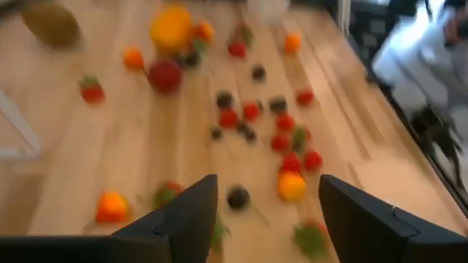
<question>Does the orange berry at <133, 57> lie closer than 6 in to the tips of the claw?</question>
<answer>no</answer>
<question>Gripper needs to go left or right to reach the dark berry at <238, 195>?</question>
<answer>Hmm, left.</answer>
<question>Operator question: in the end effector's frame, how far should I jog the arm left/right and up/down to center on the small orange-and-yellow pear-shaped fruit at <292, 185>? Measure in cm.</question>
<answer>Aligning the claw with the small orange-and-yellow pear-shaped fruit at <292, 185> in the gripper's own frame takes 3.5 cm right and 8.3 cm down.</answer>
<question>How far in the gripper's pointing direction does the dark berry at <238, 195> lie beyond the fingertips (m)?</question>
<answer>Something like 0.129 m.</answer>
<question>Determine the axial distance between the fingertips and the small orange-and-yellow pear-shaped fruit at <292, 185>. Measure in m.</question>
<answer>Around 0.146 m to go.</answer>
